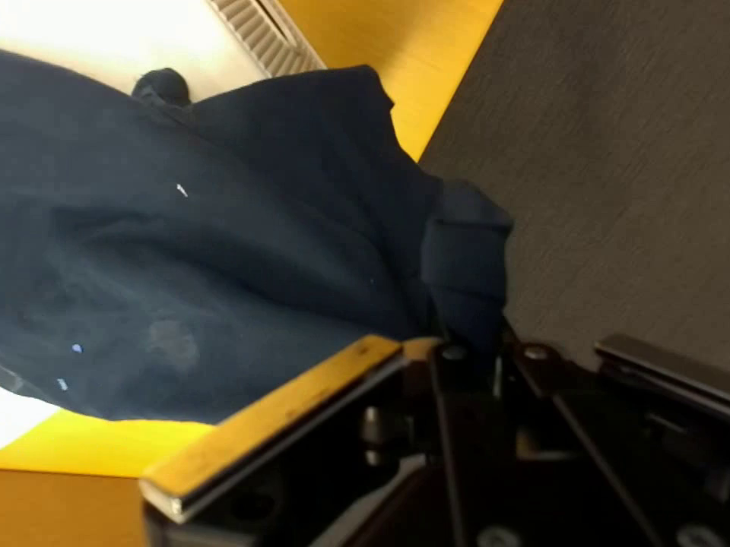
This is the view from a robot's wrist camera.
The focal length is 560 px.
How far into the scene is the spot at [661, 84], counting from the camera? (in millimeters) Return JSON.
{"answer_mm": 1211}
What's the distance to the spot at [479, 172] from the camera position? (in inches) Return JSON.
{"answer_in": 51.1}
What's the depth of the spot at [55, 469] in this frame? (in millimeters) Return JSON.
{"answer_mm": 717}
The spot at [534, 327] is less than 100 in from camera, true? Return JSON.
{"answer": true}
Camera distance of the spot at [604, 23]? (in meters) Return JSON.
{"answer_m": 1.151}
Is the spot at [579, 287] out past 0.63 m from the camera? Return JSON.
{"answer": true}
